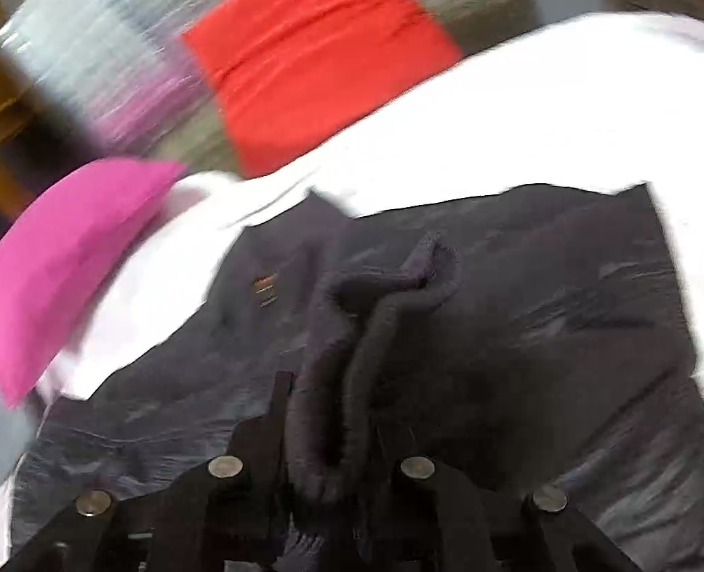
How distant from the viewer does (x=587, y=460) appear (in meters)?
0.129

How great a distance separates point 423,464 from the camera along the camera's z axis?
0.267 feet

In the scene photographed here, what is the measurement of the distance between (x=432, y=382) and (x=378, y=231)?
0.161m

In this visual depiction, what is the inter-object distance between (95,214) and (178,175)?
117 millimetres

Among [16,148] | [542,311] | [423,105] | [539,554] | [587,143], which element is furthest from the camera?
[16,148]

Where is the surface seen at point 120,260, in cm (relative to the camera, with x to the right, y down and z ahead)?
(-31.5, -3.3, 53.0)

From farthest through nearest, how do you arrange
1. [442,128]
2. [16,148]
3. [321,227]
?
[16,148]
[442,128]
[321,227]

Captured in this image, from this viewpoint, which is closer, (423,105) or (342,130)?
(423,105)

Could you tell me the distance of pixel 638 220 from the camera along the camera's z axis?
187mm

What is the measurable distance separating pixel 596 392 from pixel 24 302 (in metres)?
0.576

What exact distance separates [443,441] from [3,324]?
548 mm

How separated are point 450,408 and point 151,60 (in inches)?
35.09

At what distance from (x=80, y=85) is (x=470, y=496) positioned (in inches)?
40.80

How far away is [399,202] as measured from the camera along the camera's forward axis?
0.380m

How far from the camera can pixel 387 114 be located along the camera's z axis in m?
0.520

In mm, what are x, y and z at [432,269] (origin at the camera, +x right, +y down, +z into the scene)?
(25, -5, 134)

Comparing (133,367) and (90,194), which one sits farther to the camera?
(90,194)

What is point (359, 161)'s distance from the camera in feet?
1.554

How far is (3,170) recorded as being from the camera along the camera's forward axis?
0.694 m

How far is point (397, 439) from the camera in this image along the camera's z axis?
9.3cm

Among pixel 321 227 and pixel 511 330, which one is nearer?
pixel 511 330

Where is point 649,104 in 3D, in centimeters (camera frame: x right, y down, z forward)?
(25.5, -14.7, 27.7)

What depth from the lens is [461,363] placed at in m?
0.196
